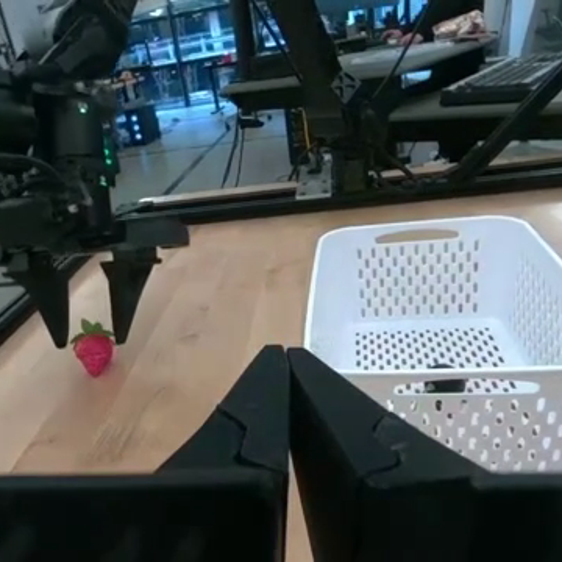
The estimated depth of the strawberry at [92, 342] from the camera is 41 centimeters.
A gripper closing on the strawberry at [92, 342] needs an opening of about 3 centimeters.
